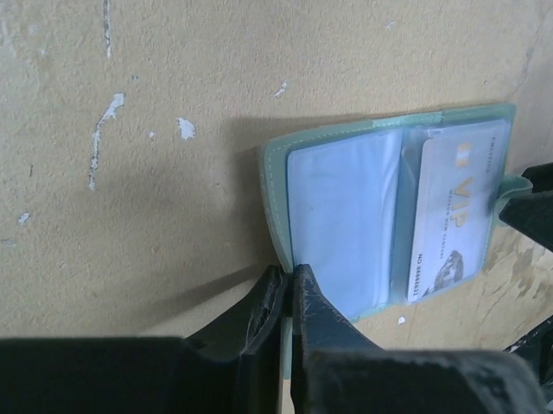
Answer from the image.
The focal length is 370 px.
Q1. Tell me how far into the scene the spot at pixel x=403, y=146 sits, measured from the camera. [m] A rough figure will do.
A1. 0.16 m

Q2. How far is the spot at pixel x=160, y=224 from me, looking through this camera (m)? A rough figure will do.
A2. 0.13 m

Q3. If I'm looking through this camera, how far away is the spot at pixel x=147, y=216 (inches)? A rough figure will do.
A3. 5 in

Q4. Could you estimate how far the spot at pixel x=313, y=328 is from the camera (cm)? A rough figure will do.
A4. 8 cm

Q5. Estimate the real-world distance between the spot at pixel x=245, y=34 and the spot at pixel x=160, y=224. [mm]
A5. 70 mm

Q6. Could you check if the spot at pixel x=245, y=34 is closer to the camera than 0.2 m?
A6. yes

